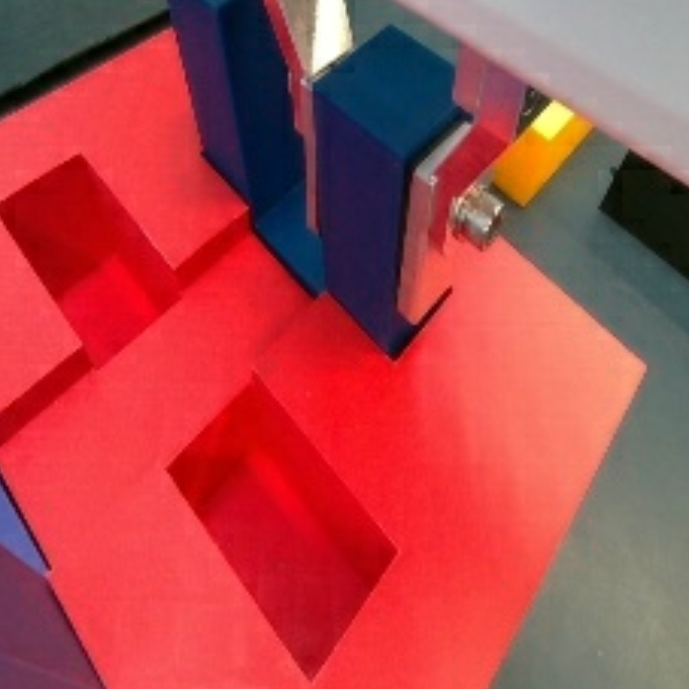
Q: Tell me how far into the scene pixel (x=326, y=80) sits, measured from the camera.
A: approximately 125 mm
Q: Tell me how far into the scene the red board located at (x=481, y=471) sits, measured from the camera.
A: approximately 141 mm
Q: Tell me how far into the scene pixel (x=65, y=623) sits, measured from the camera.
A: approximately 112 mm
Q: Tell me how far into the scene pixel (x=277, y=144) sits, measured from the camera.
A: approximately 183 mm
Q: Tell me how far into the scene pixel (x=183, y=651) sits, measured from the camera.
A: approximately 115 mm
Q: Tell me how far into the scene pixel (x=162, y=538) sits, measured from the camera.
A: approximately 126 mm
